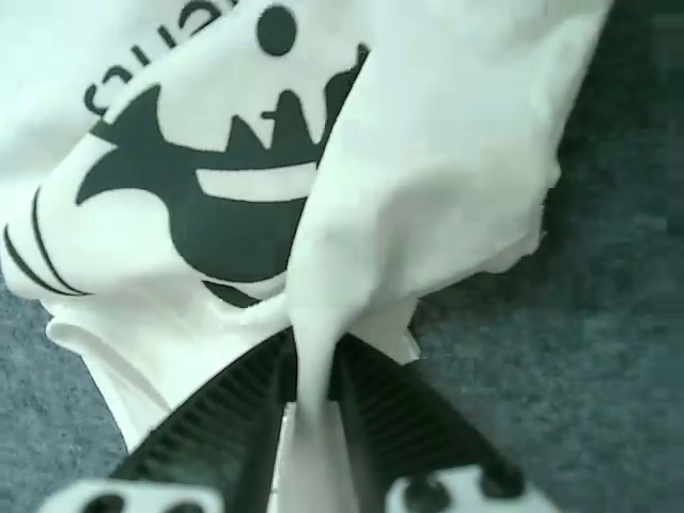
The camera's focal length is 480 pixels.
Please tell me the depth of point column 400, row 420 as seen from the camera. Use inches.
approximately 3.7 inches
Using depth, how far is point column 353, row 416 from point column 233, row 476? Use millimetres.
approximately 27 millimetres
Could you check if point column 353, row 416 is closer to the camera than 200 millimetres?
yes
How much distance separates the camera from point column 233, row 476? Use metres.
approximately 0.081 metres
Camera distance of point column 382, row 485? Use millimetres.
approximately 77 millimetres
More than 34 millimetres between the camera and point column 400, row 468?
yes
